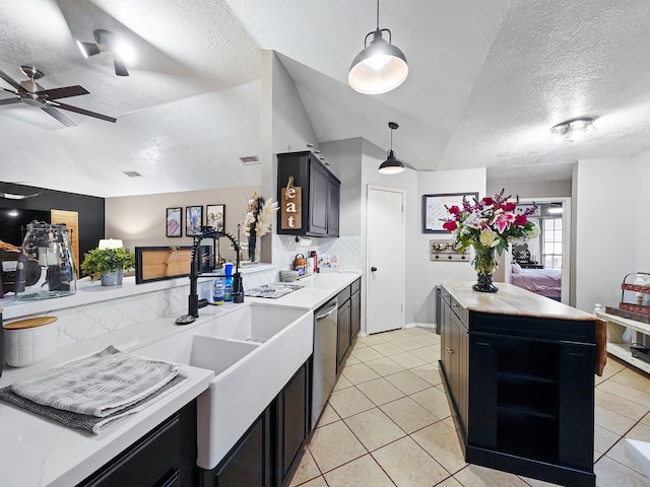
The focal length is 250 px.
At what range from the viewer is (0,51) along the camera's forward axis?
2.39m

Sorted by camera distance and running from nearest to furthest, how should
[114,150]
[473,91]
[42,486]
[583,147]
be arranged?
[42,486] < [473,91] < [583,147] < [114,150]

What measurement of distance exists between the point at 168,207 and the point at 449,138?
5.78 meters

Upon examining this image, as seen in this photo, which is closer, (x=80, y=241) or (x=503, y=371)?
(x=503, y=371)

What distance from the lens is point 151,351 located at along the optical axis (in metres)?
1.01

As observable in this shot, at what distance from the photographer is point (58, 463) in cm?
44

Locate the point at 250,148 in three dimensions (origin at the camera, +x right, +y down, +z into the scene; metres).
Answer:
(-1.23, -1.56, 4.19)

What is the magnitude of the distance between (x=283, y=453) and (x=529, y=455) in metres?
1.41

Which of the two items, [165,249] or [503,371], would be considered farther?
[503,371]

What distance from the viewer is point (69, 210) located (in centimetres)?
557

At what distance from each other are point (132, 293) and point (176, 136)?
377cm

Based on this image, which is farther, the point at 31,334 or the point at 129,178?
the point at 129,178

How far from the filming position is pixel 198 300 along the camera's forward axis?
140cm

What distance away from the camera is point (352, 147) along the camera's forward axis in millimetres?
3709

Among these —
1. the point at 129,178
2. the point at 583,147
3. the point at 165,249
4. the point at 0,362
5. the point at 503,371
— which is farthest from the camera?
the point at 129,178

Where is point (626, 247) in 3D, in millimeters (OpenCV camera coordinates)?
(4065, 48, 3441)

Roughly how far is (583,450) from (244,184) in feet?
17.7

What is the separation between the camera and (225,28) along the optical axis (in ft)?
7.41

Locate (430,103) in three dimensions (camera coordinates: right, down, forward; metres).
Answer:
(0.98, -1.31, 2.39)

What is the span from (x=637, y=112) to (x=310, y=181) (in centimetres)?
304

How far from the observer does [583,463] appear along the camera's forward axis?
1365 mm

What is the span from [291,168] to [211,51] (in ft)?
4.50

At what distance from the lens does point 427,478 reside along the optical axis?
4.76 feet
